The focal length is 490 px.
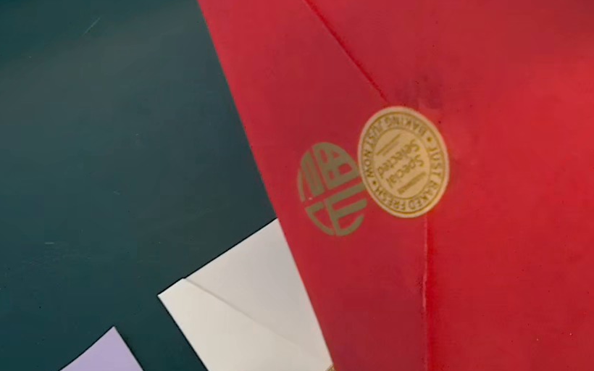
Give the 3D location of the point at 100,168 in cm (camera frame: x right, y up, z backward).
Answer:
(-13.3, 1.0, -37.1)

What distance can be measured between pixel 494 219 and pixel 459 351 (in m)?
0.037

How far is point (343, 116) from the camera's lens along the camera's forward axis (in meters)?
0.133

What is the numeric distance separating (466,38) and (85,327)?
0.927 ft

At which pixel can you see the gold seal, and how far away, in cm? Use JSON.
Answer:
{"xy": [402, 162], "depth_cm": 12.3}

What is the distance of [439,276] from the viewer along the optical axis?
123 millimetres

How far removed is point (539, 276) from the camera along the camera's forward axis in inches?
4.11

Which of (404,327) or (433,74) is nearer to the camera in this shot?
(433,74)

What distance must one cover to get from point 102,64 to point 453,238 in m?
0.378

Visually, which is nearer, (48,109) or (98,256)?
(98,256)

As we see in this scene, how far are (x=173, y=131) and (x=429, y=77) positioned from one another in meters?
0.297

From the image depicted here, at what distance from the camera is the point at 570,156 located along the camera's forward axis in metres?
0.094

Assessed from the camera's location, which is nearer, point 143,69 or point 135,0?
point 143,69

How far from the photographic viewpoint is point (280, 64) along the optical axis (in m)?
0.148

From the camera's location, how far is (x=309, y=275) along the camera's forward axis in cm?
15.4

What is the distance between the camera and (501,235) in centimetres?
10.9

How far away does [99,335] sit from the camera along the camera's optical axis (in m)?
0.307

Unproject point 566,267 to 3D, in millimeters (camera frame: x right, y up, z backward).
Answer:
(61, -17, -100)
